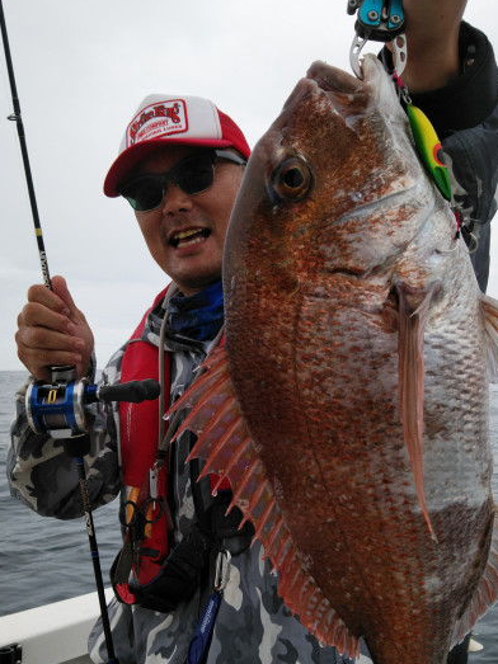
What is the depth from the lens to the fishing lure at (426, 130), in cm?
53.2
